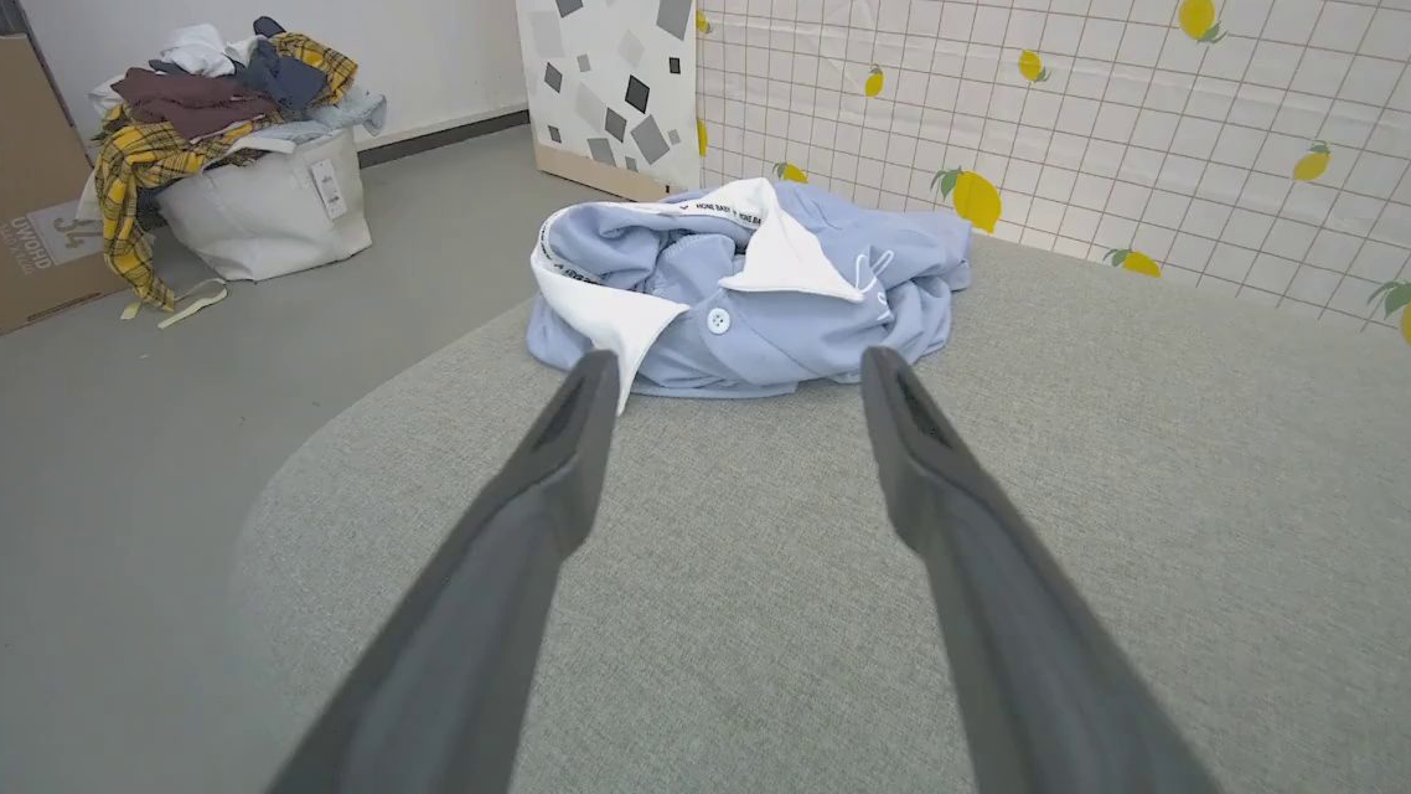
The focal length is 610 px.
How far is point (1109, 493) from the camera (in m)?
0.256
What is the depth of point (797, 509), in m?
0.260
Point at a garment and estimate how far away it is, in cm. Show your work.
Pixel: (203, 103)
Edge pixels: (191, 139), (198, 75)
Span in pixels = sqrt((198 - 191)^2 + (139 - 75)^2) = 64 px
Real span ≈ 9.8 cm
Distance from the camera = focal length * real span / span in pixels = 610 * 9.8 / 64 = 93.4 cm
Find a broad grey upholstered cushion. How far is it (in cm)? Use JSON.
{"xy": [1250, 463], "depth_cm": 26.8}
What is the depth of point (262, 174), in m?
1.006
